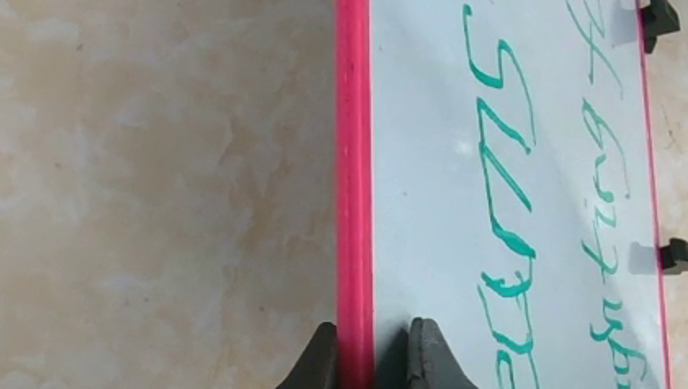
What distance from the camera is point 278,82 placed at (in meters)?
0.39

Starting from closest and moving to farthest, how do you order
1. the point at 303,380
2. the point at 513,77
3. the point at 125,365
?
the point at 303,380
the point at 513,77
the point at 125,365

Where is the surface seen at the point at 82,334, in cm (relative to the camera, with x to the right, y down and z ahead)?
(-12.5, 6.7, 34.1)

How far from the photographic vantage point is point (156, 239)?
1.174ft

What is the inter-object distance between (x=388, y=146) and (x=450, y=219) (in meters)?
0.03

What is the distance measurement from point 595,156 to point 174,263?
207mm

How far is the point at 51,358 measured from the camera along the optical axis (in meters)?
0.34

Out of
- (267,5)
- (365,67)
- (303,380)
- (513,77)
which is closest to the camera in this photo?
(303,380)

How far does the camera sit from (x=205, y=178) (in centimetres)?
37.0

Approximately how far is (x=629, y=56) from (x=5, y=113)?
324 mm

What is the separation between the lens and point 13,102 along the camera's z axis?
14.26 inches

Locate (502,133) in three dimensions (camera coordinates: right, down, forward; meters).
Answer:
(0.046, -0.017, 0.204)

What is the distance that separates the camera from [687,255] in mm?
374

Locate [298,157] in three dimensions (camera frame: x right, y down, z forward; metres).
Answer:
(-0.024, -0.019, 0.382)

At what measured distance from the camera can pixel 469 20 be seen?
19.4 centimetres

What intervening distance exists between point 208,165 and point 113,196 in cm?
4.9

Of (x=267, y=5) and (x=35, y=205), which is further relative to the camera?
(x=267, y=5)

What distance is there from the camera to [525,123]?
222 millimetres

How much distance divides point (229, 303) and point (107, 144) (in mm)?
101

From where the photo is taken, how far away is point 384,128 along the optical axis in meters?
0.15

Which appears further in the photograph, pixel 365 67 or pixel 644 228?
pixel 644 228

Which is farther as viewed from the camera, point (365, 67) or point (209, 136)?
point (209, 136)

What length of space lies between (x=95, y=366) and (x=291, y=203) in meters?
0.12
